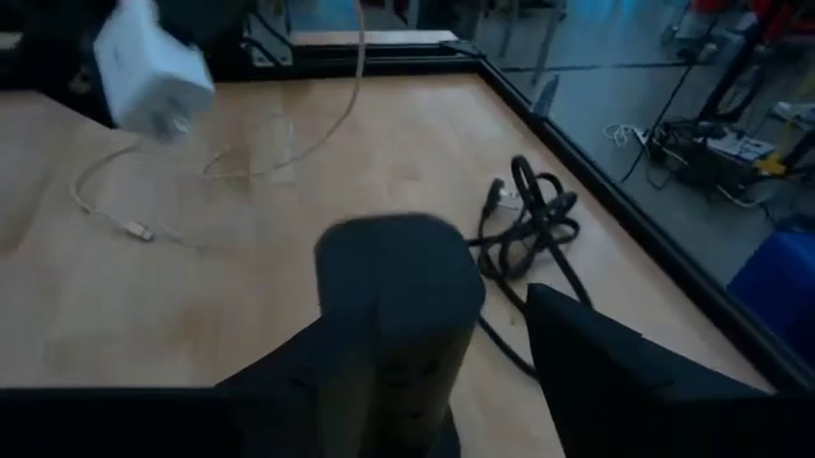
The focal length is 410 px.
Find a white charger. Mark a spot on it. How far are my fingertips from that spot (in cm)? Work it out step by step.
Where the fingertips would meet: at (450, 302), depth ≈ 10.9 cm
White charger: at (157, 80), depth ≈ 16.0 cm
Ahead = object depth − fingertip depth = 16.0 − 10.9 = 5.1 cm
Right of the fingertips ≈ -11.0 cm
Down from the fingertips ≈ -7.8 cm
Straight-line distance = √(ahead² + right² + down²) = √(5.1² + (-11.0)² + (-7.8)²) = 14.4 cm
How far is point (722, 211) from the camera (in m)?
2.02
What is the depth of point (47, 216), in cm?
34.6
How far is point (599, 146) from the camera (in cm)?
240.5
